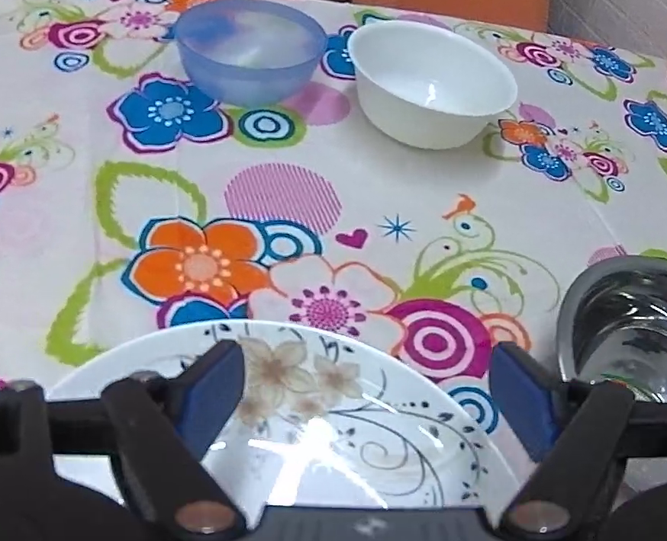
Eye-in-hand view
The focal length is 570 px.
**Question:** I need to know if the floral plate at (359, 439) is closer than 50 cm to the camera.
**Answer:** Yes.

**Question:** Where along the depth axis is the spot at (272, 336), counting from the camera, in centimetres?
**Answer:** 20.2 cm.

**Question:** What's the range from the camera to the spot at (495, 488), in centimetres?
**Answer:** 17.5 cm.

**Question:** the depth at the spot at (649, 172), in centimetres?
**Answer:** 40.8 cm.

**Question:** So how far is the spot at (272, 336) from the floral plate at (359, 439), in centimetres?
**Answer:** 4.9 cm.

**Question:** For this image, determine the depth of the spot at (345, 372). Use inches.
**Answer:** 8.0 in.

